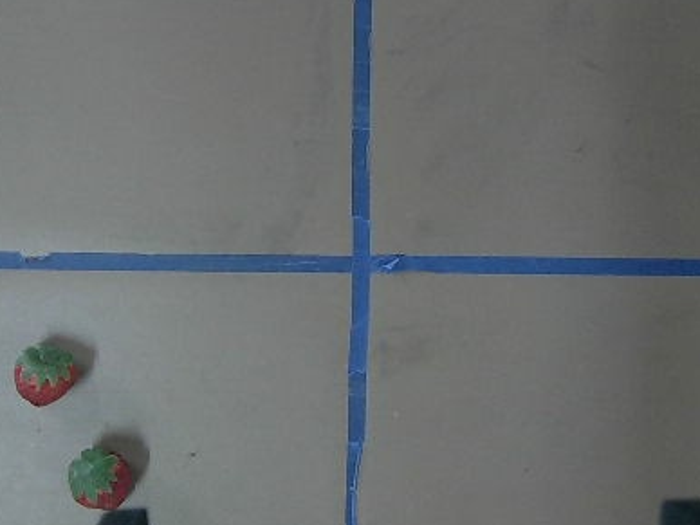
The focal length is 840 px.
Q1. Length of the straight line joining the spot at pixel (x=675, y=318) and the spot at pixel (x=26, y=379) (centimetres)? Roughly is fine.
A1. ~36 centimetres

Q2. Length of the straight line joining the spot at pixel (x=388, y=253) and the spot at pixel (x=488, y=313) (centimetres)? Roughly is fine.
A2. ~7 centimetres

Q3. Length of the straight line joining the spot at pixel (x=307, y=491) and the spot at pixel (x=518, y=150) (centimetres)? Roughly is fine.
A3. ~23 centimetres

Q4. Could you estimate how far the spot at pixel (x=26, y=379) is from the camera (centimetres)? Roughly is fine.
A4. 44 centimetres or so.

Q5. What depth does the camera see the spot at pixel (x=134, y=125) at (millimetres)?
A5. The spot at pixel (x=134, y=125) sits about 462 millimetres away.

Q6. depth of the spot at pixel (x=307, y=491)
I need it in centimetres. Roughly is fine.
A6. I'd estimate 48 centimetres.

